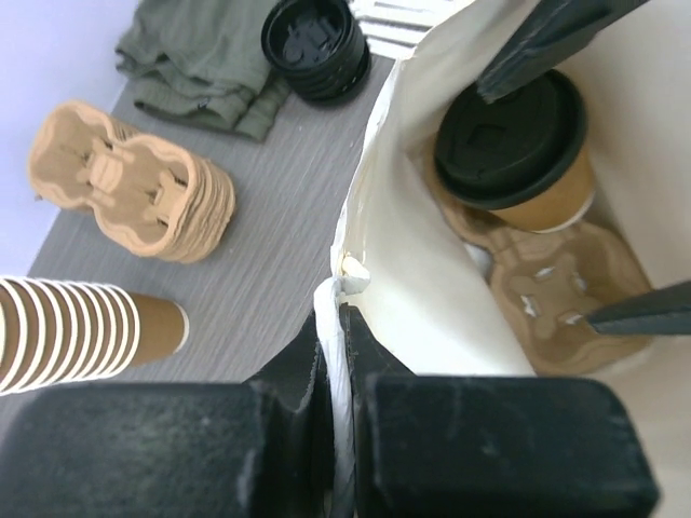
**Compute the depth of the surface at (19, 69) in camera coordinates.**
Approximately 45.2 centimeters

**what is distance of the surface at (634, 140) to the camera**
Approximately 23.0 centimeters

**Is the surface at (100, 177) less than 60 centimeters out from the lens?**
Yes

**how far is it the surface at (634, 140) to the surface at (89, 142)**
Approximately 50.2 centimeters

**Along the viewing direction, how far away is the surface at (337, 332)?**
Approximately 11.0 centimeters

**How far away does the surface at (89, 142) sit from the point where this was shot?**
Approximately 46.1 centimeters

